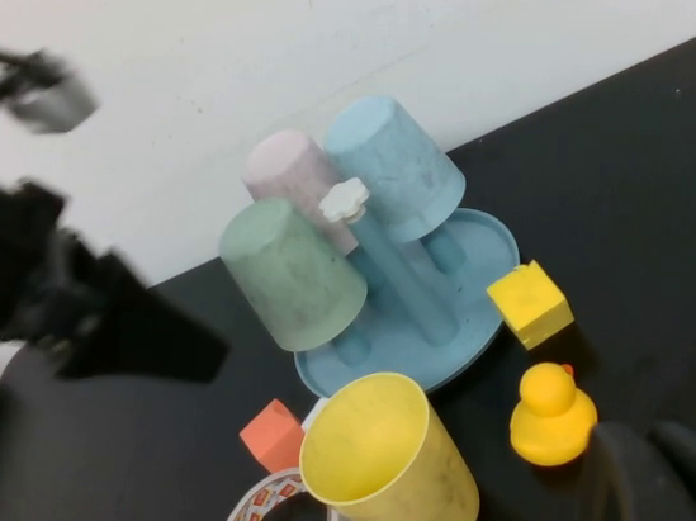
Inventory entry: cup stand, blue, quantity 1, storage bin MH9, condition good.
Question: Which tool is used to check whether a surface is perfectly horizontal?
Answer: A spirit level

Question: Between the spot at <591, 107> and the pale green cup @ <292, 275>, what's the distance, in inches? Just the number.
Answer: 9.8

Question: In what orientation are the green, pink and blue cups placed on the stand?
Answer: Upside down

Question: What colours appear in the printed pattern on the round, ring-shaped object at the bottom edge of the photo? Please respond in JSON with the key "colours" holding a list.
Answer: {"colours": ["red", "white"]}

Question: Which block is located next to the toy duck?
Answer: The yellow block is next to the toy duck.

Question: Camera-to-pinkish cup @ <288, 165> range, in inches? Just the number.
Answer: 17.0

Question: Which is at less depth: the spot at <664, 312> or the spot at <591, 107>?
Answer: spot at <664, 312>

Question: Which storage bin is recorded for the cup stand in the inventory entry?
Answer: The cup stand is recorded in storage bin MH9.

Question: From the camera, how far is the light blue cup @ <393, 167>, in inches? Just the number.
Answer: 16.8

